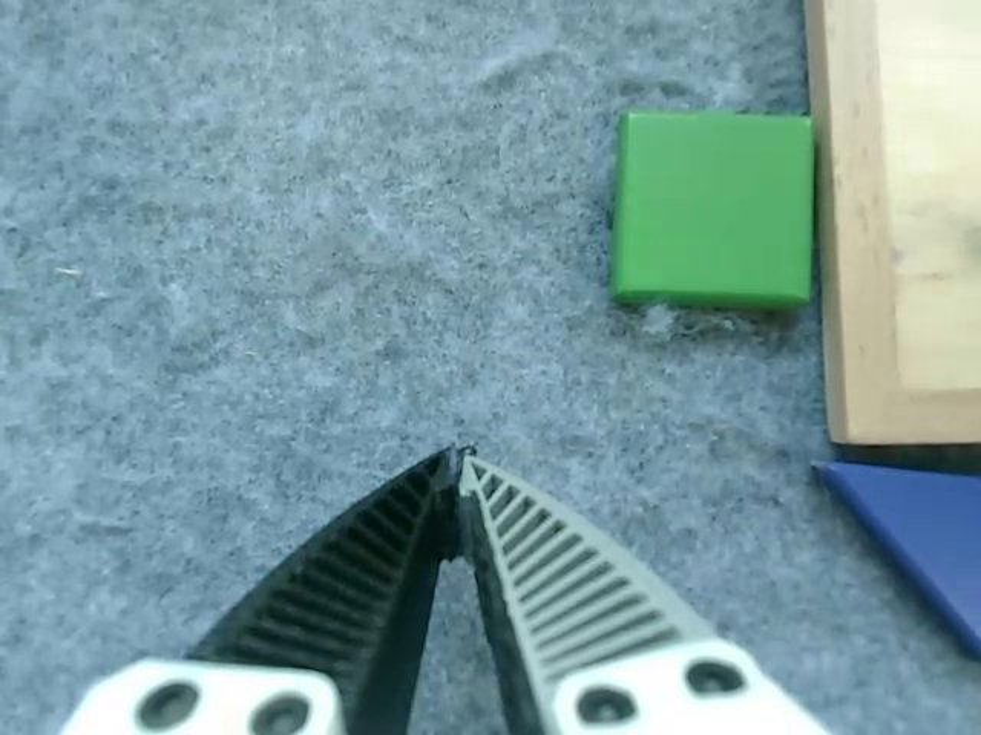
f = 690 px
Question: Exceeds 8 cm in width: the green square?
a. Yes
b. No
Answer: b

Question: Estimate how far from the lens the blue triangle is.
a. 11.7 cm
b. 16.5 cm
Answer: a

